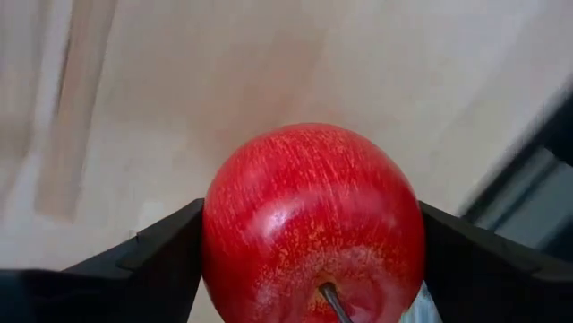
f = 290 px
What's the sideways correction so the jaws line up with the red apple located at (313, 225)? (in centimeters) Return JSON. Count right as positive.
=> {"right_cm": -0.3}
